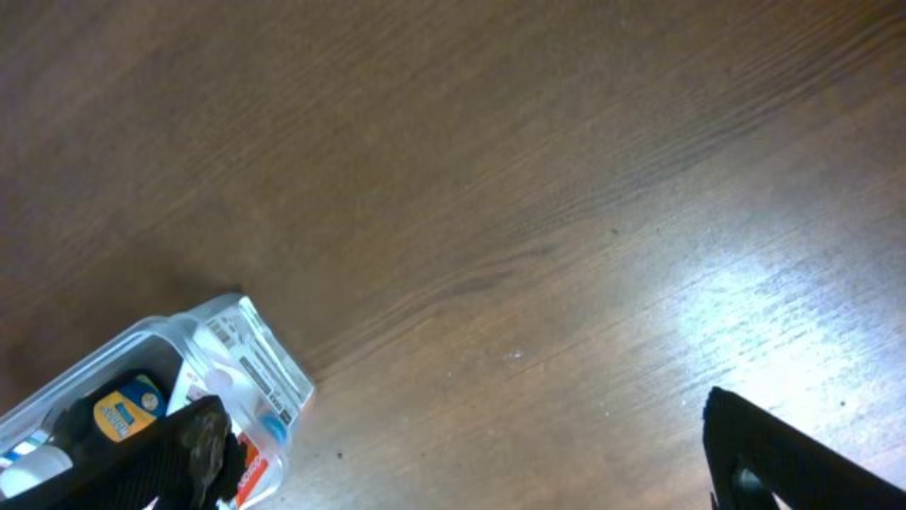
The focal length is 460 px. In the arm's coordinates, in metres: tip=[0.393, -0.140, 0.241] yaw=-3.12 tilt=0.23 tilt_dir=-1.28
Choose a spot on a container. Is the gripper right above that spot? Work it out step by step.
Container: pixel (208, 349)
Going straight down, the gripper lands at: (471, 231)
Offset right in the picture: about -0.159 m
Offset up in the picture: about -0.063 m
Picture right, in the arm's axes = (cos(yaw), sin(yaw)) = (cos(-3.12), sin(-3.12)) = (-1.000, -0.022)
Picture up, in the arm's axes = (-sin(yaw), cos(yaw)) = (0.022, -1.000)
Move = offset right * picture right + offset up * picture up = -0.159 * (-1.000, -0.022) + (-0.063) * (0.022, -1.000) = (0.158, 0.066) m
Goal = tip + move = (0.393, -0.140) + (0.158, 0.066) = (0.551, -0.074) m
Distance to move = sqrt(0.158^2 + 0.066^2) = 0.171 m
Lined up (within 0.02 m)? 0.171 >= 0.02, so no
